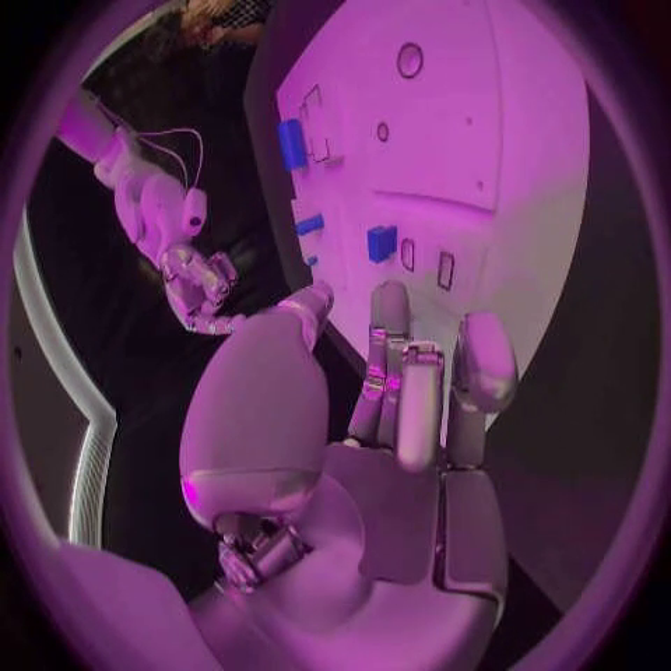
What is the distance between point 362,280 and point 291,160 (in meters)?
0.174

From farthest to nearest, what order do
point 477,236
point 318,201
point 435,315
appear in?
1. point 318,201
2. point 435,315
3. point 477,236

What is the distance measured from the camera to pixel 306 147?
20.5 centimetres

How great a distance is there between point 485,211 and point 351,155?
0.452 feet

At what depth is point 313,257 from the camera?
1.064ft

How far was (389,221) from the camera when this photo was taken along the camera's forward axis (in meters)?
0.156

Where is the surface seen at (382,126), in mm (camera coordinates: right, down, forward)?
(34, -131, 111)

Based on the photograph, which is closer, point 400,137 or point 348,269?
point 400,137

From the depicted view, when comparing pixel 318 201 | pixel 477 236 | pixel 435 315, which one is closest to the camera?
pixel 477 236

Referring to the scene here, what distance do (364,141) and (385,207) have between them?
54mm

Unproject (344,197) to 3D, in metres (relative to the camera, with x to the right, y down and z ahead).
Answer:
(0.006, -0.129, 0.197)

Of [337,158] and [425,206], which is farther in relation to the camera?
[337,158]

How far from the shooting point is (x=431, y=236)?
0.125m

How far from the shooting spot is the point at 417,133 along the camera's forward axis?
92mm

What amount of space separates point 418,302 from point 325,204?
6.73 inches

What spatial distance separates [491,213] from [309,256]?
31.5 cm

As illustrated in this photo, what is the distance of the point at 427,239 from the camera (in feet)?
0.422

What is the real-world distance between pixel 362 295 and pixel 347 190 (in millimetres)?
110

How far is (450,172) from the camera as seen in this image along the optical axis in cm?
8.8

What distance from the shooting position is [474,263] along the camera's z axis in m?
0.103

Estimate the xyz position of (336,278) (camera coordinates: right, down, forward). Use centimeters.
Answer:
(-0.5, -7.3, 29.6)

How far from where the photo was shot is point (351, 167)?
167mm

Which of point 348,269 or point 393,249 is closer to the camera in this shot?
point 393,249
